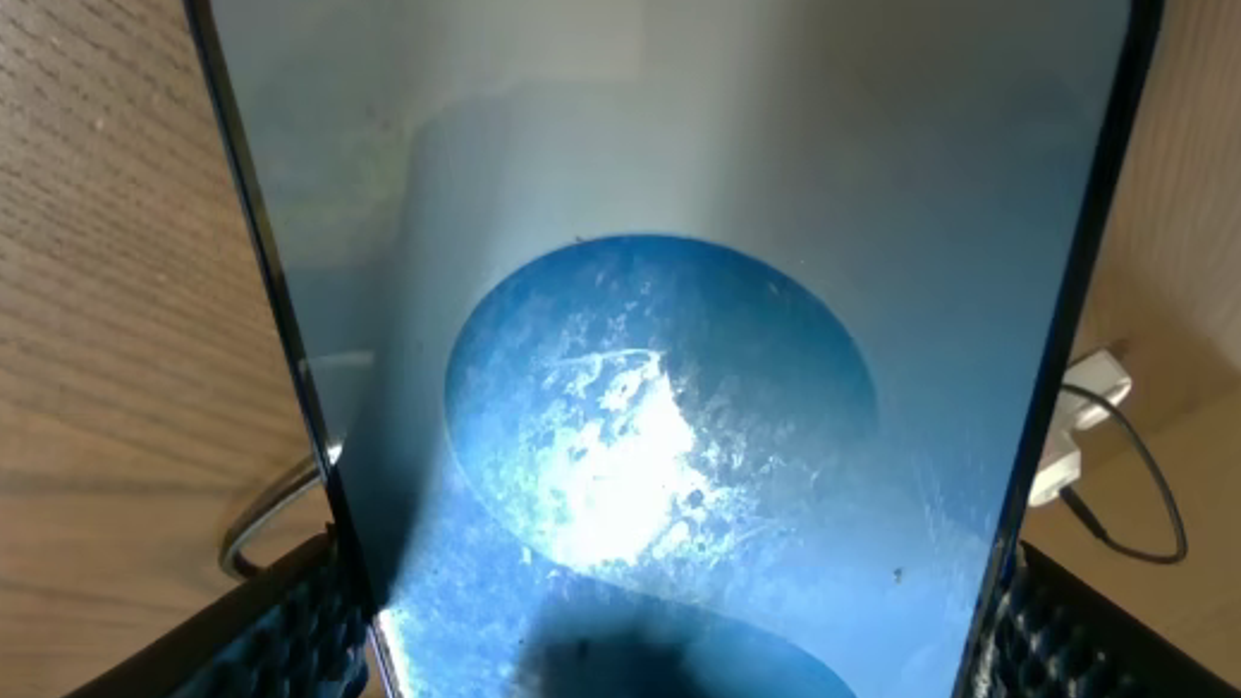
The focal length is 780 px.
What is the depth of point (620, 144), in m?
0.068
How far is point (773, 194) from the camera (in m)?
0.069
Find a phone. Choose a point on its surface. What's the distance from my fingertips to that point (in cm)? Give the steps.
Where the fingertips would meet: at (670, 584), depth ≈ 9.5 cm
Phone: at (675, 139), depth ≈ 6.8 cm
Forward = object depth − fingertip depth = 6.8 − 9.5 = -2.7 cm
Right of the fingertips ≈ 0.1 cm
Down from the fingertips ≈ -4.9 cm
Straight-line distance = √(forward² + right² + down²) = √((-2.7)² + 0.1² + (-4.9)²) = 5.6 cm
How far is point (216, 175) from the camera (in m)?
0.156
